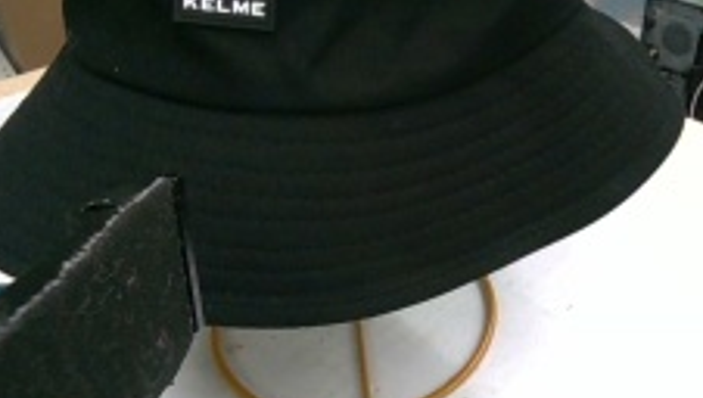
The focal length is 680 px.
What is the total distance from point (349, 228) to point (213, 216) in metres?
0.042

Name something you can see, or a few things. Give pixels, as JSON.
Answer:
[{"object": "wire stand", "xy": [365, 371]}]

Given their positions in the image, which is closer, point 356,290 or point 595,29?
point 356,290

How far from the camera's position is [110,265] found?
0.075 m

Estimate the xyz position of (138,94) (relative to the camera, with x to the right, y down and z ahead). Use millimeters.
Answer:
(-72, -36, 241)

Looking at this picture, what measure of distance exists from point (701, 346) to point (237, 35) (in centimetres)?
28.5

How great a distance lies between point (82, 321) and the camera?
7.0 centimetres

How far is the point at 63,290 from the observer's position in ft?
0.220

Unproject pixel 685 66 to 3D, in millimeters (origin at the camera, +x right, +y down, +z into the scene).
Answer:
(816, -322, 1548)

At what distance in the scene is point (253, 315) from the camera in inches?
8.04

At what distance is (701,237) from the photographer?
1.352 ft

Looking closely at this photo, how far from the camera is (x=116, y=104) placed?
0.243 meters

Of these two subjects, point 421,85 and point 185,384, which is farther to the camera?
point 185,384

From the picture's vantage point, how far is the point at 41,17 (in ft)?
5.746

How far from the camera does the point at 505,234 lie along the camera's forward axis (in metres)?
0.211

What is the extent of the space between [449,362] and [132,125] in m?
0.203

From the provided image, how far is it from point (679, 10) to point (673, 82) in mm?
178
